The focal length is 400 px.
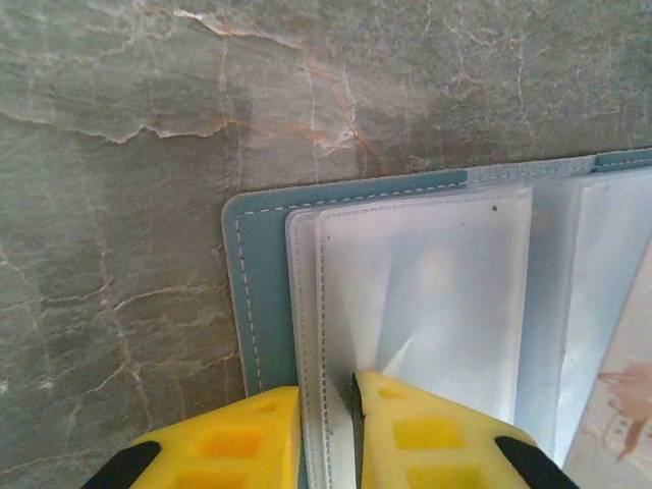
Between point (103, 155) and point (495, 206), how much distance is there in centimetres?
8.9

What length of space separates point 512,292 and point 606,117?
0.057 meters

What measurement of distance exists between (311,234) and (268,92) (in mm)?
31

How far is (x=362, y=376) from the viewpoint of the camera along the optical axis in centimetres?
8.8

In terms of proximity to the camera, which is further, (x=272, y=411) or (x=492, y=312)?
(x=492, y=312)

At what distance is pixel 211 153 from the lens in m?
0.080

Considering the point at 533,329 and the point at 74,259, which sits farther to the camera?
the point at 533,329

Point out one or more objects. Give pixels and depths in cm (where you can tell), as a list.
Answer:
- clear sleeve (429, 275)
- open card holder (248, 305): 9.0 cm
- desk (122, 204): 7.7 cm

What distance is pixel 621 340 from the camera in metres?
0.132

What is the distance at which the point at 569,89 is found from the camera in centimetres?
10.6

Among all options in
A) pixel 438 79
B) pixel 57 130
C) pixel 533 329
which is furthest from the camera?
pixel 533 329

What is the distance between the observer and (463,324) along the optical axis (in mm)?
106

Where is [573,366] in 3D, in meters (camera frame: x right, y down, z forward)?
(0.081, 0.039, 0.128)

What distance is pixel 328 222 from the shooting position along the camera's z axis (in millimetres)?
87

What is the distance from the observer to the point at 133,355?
84mm

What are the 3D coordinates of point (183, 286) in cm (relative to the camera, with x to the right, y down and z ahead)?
(-2.9, 0.9, 8.4)

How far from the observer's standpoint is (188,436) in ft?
0.213
